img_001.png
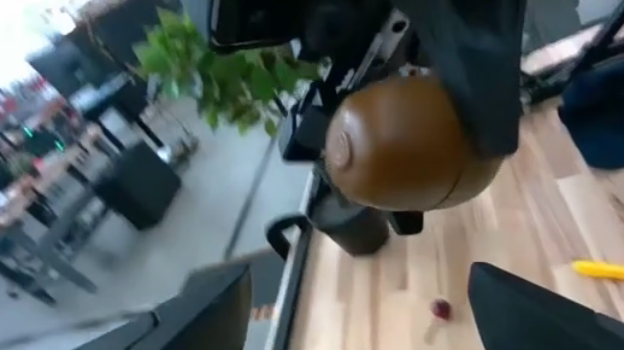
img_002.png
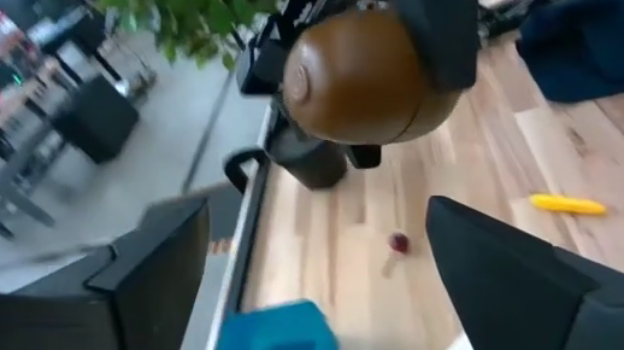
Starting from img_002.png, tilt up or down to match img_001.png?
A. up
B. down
A. up

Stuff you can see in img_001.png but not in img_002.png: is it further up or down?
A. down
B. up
B. up

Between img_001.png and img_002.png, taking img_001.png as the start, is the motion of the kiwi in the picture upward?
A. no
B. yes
B. yes

